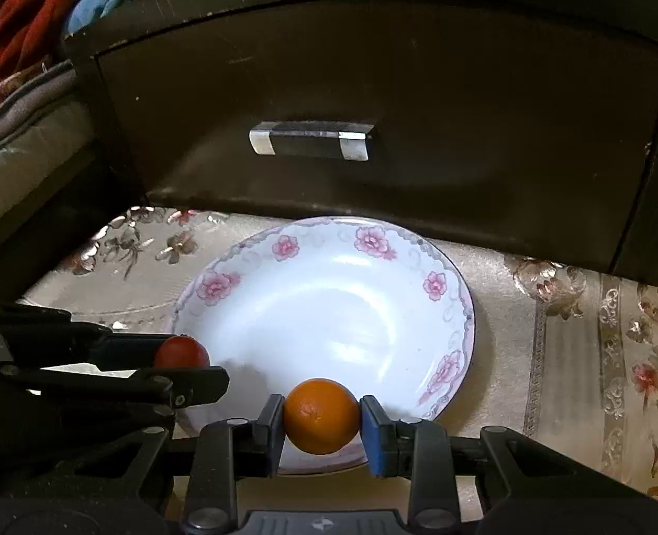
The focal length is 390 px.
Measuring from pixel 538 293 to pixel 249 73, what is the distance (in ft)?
0.830

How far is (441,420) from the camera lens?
7.33 inches

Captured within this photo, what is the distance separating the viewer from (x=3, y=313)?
130mm

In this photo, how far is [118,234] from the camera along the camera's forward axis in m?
0.371

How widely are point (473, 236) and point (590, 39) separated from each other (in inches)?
6.41

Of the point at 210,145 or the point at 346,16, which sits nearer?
the point at 346,16

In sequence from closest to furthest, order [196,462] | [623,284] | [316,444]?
1. [196,462]
2. [316,444]
3. [623,284]

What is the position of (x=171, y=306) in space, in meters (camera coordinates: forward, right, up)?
(0.284, -0.123, -0.028)

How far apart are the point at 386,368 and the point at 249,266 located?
4.81 inches

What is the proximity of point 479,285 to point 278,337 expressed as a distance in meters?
0.137

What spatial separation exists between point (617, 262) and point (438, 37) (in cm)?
18.9

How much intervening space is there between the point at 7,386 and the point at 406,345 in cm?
19.5

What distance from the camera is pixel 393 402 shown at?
0.618 ft

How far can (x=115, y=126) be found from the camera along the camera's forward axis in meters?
0.343

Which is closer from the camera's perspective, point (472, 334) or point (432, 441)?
point (432, 441)

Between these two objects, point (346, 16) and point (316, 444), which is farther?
point (346, 16)

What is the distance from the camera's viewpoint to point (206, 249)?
323 mm

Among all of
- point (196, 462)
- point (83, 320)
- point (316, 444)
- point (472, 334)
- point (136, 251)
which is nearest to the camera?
point (196, 462)

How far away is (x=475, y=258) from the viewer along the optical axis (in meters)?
0.260

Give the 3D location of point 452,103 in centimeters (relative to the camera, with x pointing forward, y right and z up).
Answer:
(21.3, 7.4, 10.1)

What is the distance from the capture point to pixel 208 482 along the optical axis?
0.062 meters

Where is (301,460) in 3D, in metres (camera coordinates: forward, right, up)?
(0.157, -0.012, -0.086)

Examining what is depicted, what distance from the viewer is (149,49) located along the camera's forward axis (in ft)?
0.870
